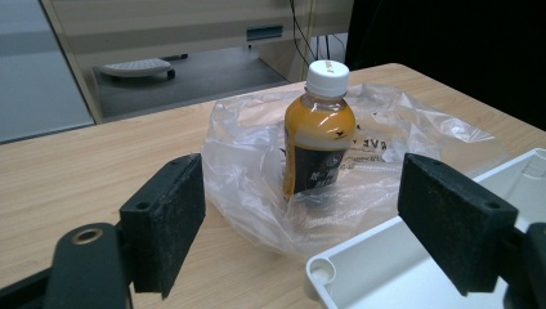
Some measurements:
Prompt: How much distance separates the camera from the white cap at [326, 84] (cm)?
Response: approx. 19.6 cm

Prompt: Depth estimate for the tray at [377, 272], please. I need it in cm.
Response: approx. 23.8 cm

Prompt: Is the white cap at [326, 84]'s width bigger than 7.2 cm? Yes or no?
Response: no

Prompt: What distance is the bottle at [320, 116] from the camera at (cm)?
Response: approx. 20.8 cm

